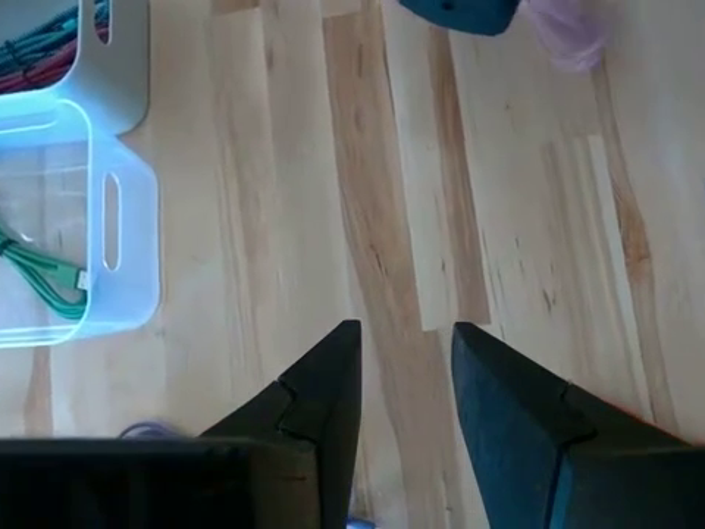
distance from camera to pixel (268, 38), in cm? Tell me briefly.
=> The depth of pixel (268, 38) is 35.2 cm.
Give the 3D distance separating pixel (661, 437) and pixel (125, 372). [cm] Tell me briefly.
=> Between pixel (661, 437) and pixel (125, 372), the distance is 34.8 cm.
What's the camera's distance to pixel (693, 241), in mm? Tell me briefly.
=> The distance between the lens and pixel (693, 241) is 288 mm.
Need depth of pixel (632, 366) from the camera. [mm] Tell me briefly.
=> The distance from the camera to pixel (632, 366) is 286 mm.
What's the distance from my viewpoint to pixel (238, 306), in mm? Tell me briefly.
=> Pixel (238, 306) is at a depth of 332 mm.
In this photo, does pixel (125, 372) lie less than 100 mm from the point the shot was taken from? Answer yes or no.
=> No.
